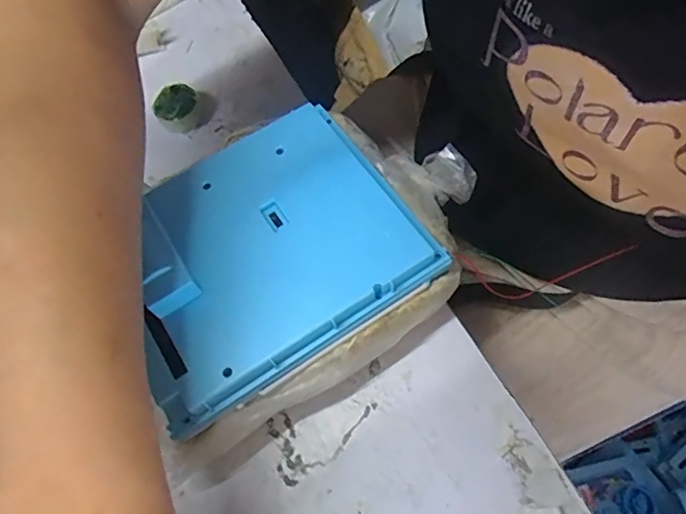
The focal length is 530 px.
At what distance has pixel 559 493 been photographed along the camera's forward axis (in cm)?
26.7

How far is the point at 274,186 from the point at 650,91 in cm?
17.8

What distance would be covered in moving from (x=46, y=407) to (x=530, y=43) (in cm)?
21.5

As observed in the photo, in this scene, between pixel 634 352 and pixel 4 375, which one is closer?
pixel 4 375

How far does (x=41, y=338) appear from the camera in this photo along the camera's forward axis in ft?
0.573

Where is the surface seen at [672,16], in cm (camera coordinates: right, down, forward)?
(10.6, -7.7, 17.0)

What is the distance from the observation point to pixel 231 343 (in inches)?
9.97

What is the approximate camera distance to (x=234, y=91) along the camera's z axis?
15.64 inches

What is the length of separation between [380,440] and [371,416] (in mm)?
14

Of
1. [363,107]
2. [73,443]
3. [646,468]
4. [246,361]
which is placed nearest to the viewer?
[73,443]

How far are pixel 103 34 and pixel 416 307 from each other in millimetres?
188

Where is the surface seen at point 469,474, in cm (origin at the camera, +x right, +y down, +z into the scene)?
(6.6, 11.3, 27.5)

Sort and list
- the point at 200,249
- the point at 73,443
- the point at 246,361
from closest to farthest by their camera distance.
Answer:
1. the point at 73,443
2. the point at 246,361
3. the point at 200,249

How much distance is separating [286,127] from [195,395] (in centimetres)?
15.5

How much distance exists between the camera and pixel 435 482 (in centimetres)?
27.4

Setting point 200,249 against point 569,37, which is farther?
point 200,249

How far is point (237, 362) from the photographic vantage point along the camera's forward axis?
0.815 ft

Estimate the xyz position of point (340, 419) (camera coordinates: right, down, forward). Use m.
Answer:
(-0.001, 0.089, 0.291)

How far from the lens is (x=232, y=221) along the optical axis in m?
0.281

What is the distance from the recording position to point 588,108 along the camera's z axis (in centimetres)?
20.9

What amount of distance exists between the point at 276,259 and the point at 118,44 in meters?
0.119

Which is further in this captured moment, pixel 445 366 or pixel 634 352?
pixel 634 352

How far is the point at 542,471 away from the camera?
273 mm
